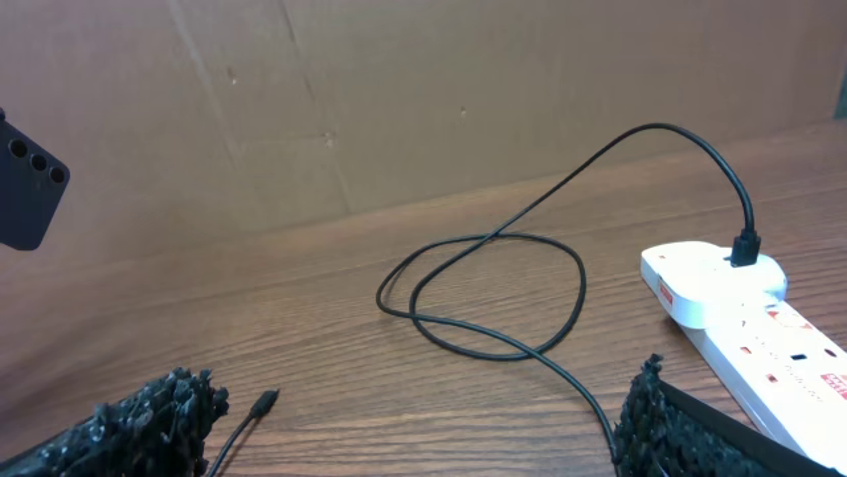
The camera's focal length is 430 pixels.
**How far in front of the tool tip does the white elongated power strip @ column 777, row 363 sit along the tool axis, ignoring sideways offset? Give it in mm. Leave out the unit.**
125

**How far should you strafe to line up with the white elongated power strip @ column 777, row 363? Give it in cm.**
right by 20.8

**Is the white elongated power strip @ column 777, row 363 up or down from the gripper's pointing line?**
down

